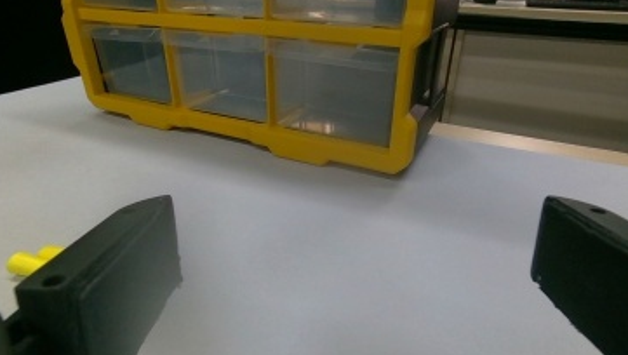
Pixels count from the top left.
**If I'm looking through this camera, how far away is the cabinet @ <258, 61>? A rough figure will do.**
That's 34 cm.

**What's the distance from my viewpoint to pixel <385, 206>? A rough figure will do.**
About 28 cm.

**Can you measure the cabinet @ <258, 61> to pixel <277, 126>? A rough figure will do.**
About 6 cm, straight-line.

